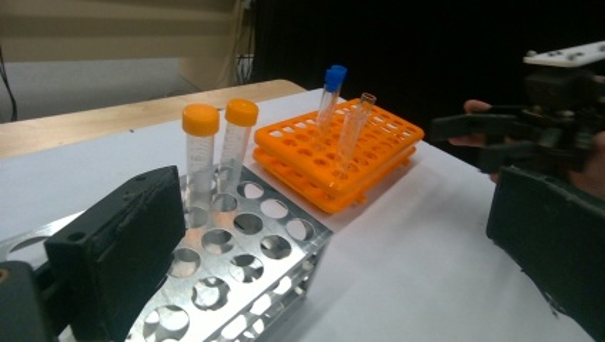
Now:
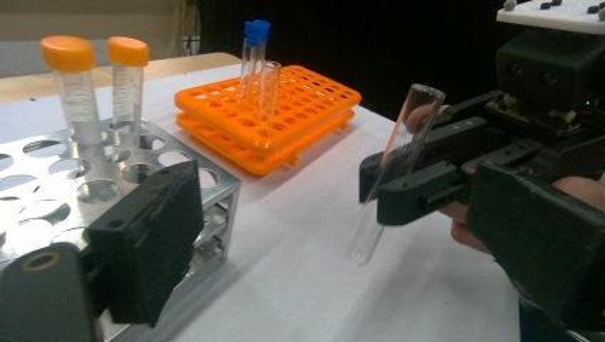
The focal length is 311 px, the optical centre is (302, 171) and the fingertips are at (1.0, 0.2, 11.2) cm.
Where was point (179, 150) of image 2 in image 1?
[275, 198]
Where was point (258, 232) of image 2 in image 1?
[332, 272]
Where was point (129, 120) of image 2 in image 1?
[229, 166]
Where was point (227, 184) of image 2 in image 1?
[322, 236]
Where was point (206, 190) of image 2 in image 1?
[302, 241]
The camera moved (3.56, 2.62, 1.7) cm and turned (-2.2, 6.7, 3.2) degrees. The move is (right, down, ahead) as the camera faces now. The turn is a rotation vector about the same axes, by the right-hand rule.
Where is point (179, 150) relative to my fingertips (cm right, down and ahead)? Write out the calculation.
Match in image 1: (275, 198)
Lens distortion: small
With the camera's turn undone = (275, 198) rotated by (2.2, -6.7, -3.2) degrees = (239, 189)
Parallax in x = 239 - 179 = 60 px
Pixels from centre = 239 - 302 = -63 px
Depth = (focal length · move right - pixels from centre · move ahead) / parallax = (311 · 3.56 - (-63) · 1.7) / 60 = (1107.16 - (-107.1)) / 60 = 1214.26 / 60 = 20.2 cm
Right of the camera = (x - centre x) · depth / focal length = (179 - 302) · 20.2 / 311 = -8.0 cm
Down from the camera = (y - centre y) · depth / focal length = (150 - 171) · 20.2 / 311 = -1.4 cm
From the fingertips = (right, down, depth) - fingertips = (-8.0, -1.4, 20.2) - (1.0, 0.2, 11.2) = (-9.0, -1.6, 9.0) cm
Would the fingertips close on that exact spot? no
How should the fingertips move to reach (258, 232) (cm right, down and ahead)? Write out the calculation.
Match in image 1: (332, 272)
Lens distortion: small
With the camera's turn undone = (332, 272) rotated by (2.2, -6.7, -3.2) degrees = (301, 258)
Parallax in x = 301 - 258 = 43 px
Pixels from centre = 301 - 302 = -1 px
Depth = (focal length · move right - pixels from centre · move ahead) / parallax = (311 · 3.56 - (-1) · 1.7) / 43 = (1107.16 - (-1.7)) / 43 = 1108.86 / 43 = 25.8 cm
Right of the camera = (x - centre x) · depth / focal length = (258 - 302) · 25.8 / 311 = -3.7 cm
Down from the camera = (y - centre y) · depth / focal length = (232 - 171) · 25.8 / 311 = 5.1 cm
From the fingertips = (right, down, depth) - fingertips = (-3.7, 5.1, 25.8) - (1.0, 0.2, 11.2) = (-4.7, 4.9, 14.6) cm
Would the fingertips close on that exact spot? no
